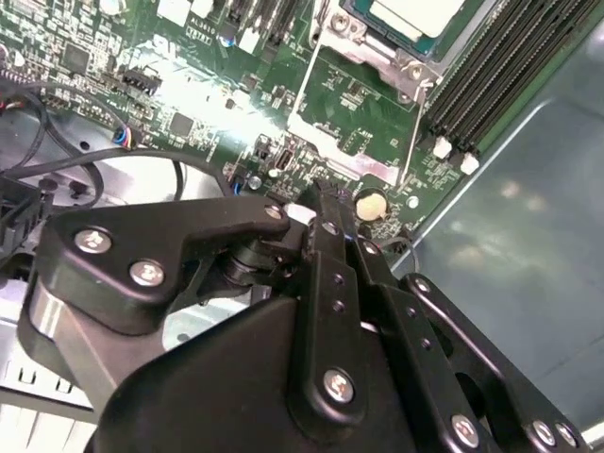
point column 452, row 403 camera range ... 7.1 cm
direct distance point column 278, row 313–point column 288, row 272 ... 3.6 cm
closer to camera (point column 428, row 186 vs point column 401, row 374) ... Point column 401, row 374
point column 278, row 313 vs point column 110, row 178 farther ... Point column 110, row 178
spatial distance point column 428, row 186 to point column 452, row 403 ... 18.1 cm
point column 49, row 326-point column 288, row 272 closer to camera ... Point column 49, row 326
